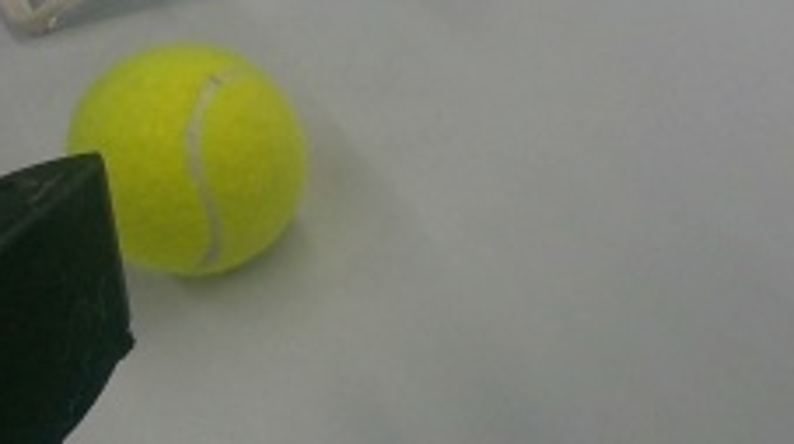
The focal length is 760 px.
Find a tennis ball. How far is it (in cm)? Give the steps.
Position in the image: (183, 117)
Edges: (142, 55), (247, 257)
Apparent span = √((247 − 142)² + (257 − 55)²) = 228 px
Real span ≈ 6.1 cm
Distance from the camera = focal length × real span ÷ apparent span = 760 × 6.1 ÷ 228 = 20.3 cm
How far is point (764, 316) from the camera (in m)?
0.23
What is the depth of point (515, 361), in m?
0.22
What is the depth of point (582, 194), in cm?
26.4
